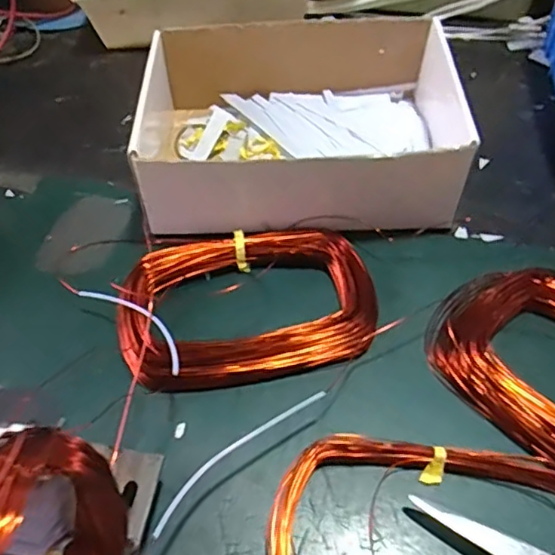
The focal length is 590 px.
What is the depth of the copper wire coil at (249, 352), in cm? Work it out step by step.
Edges: (116, 327), (375, 292)
True span: about 18.1 cm
Span in pixels = sqrt((375 - 116)^2 + (327 - 292)^2) = 261 px
Distance = focal length * true span / span in pixels = 590 * 18.1 / 261 = 40.9 cm
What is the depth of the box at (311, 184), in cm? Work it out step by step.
Edges: (127, 145), (480, 136)
True span: about 28.8 cm
Span in pixels = sqrt((480 - 127)^2 + (145 - 136)^2) = 353 px
Distance = focal length * true span / span in pixels = 590 * 28.8 / 353 = 48.1 cm
